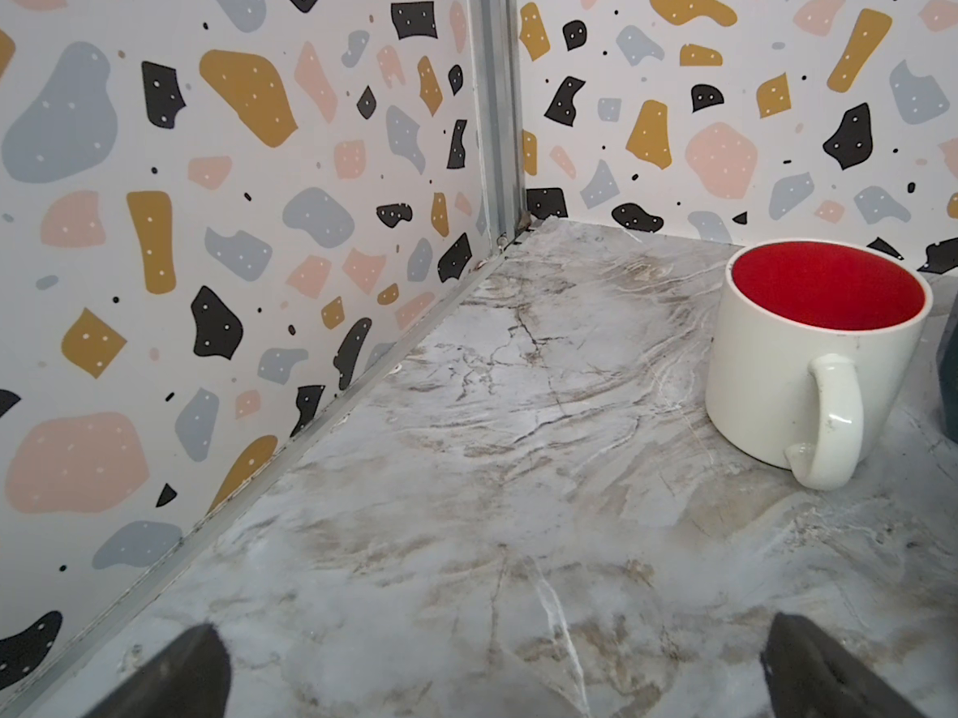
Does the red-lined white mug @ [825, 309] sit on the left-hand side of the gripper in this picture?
no
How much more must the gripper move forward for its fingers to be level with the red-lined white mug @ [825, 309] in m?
0.20
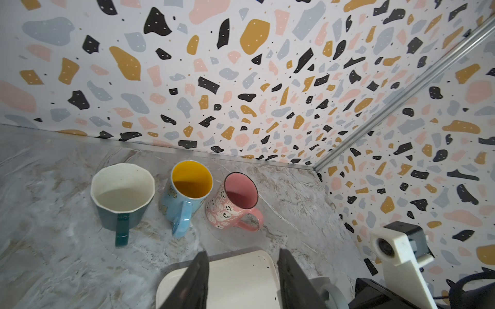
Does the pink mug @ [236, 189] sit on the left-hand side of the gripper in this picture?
yes
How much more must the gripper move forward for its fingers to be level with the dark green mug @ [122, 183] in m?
0.20
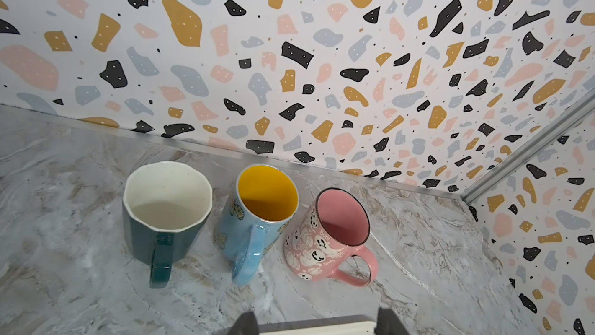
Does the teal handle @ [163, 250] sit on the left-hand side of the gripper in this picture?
yes
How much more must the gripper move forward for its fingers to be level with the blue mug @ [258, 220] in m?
0.20
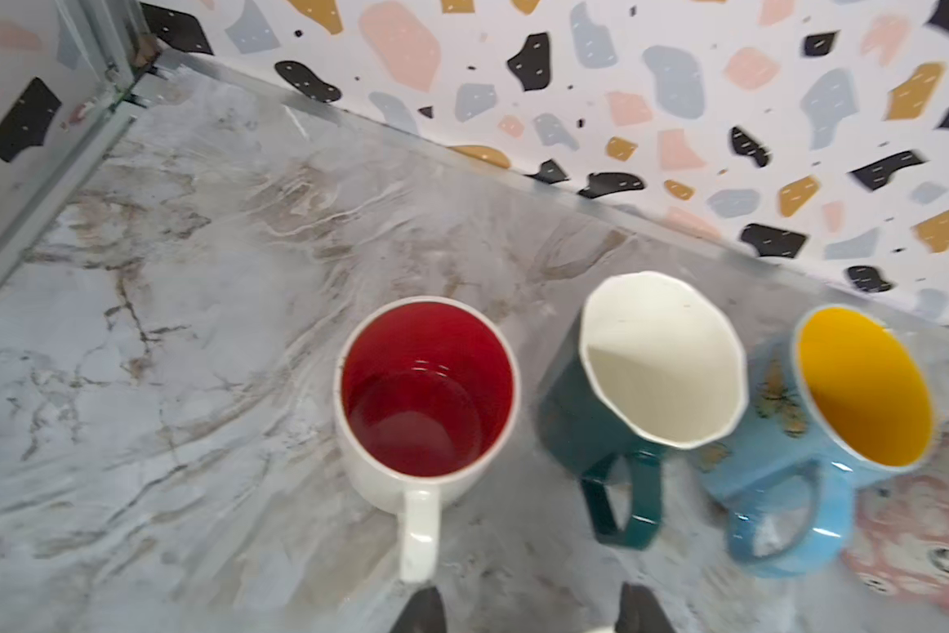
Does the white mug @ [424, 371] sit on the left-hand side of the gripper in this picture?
yes
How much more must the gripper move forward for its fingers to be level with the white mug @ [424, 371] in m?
0.22
